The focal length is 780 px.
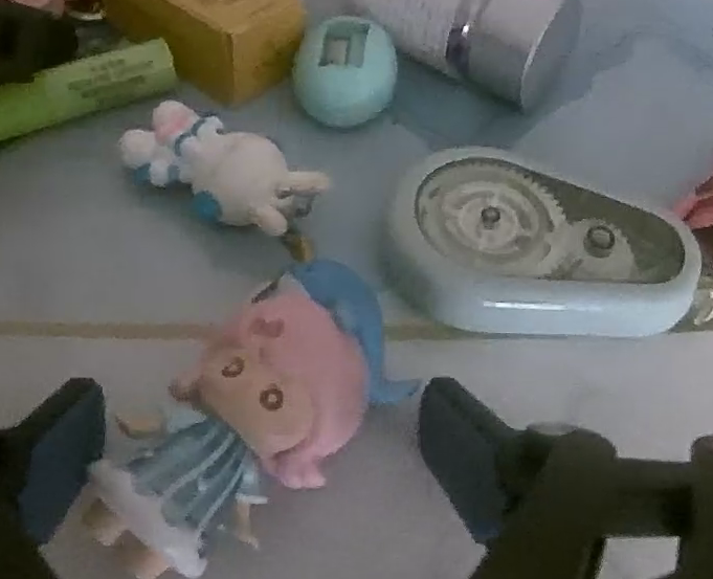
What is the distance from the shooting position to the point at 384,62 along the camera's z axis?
8.56 inches

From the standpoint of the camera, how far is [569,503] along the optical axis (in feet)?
0.270

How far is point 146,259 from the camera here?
19.6 cm

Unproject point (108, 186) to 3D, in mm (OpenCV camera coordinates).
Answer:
(-69, -28, 209)

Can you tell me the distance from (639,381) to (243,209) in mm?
107

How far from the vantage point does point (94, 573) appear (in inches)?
5.85

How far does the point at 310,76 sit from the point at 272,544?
0.128 metres

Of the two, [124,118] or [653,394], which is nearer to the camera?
[653,394]

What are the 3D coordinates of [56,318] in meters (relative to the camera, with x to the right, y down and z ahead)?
(-0.074, 0.008, 0.183)

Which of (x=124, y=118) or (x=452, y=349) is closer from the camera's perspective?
(x=452, y=349)

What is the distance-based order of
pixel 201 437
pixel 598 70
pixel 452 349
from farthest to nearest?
pixel 598 70, pixel 452 349, pixel 201 437

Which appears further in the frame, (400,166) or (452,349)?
(400,166)

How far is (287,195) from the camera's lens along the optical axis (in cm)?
19.4

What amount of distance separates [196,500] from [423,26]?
15.1 centimetres

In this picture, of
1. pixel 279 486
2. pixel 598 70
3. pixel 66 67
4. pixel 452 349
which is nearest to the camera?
pixel 279 486

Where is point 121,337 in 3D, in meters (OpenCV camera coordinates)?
(-0.056, 0.012, 0.182)

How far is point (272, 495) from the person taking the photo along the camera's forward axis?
6.33 inches

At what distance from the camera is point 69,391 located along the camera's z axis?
0.129m

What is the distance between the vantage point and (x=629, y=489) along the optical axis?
0.087 metres

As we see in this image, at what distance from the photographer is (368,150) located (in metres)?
0.220

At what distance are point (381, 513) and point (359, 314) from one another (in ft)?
0.139
